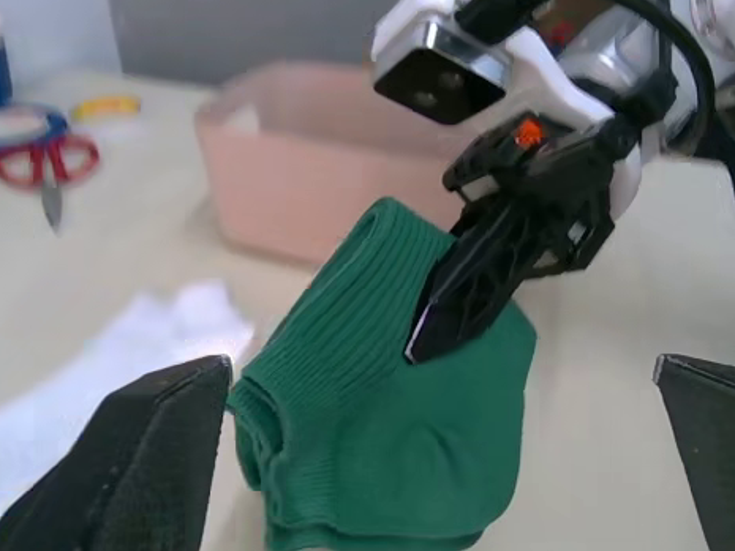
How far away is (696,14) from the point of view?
0.846ft

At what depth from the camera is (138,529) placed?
0.06 meters

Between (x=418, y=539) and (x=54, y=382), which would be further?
(x=54, y=382)

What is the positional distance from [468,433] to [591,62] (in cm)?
15.2

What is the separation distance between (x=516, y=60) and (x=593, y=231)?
0.240 feet

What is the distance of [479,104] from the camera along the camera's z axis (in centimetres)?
22.3

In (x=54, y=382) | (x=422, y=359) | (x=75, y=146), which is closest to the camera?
(x=422, y=359)

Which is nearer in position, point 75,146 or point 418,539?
point 418,539

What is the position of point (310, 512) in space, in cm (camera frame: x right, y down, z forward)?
(-1.9, 8.1, 20.9)

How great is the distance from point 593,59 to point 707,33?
5.7cm

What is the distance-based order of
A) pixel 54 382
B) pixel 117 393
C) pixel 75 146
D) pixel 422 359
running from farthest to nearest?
pixel 75 146
pixel 54 382
pixel 422 359
pixel 117 393

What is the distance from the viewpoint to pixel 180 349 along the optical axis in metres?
0.39

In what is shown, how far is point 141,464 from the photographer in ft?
0.21

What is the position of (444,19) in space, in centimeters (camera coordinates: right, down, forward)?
(2.6, -8.4, 20.7)

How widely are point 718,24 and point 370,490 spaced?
233 millimetres

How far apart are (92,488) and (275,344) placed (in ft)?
0.45

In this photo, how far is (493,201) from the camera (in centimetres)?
23.9

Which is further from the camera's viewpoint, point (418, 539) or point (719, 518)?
point (418, 539)

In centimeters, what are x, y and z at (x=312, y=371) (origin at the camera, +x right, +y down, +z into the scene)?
(-1.8, 3.1, 20.0)

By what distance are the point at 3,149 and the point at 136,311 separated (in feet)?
1.04

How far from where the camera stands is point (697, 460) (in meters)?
0.09

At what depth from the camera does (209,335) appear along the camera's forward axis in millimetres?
403

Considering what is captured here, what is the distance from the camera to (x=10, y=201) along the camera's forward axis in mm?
561
